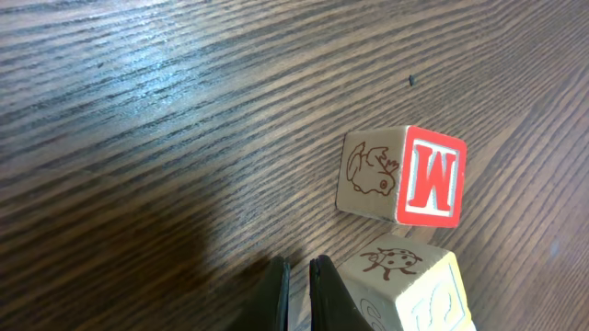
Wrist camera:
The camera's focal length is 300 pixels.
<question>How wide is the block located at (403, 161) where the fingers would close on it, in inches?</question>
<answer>About 1 inch.</answer>
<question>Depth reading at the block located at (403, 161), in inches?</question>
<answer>About 3 inches.</answer>
